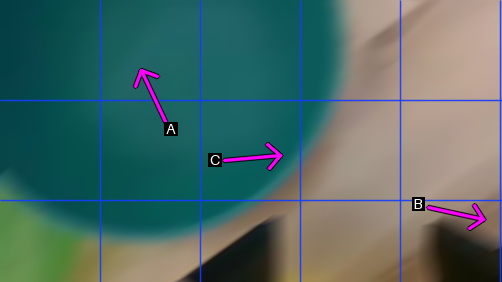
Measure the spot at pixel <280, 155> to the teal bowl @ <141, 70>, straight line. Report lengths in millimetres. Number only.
92

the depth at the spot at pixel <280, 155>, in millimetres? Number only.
195

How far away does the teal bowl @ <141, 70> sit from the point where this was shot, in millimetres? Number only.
238

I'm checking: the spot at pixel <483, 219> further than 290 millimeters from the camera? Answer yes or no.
No.

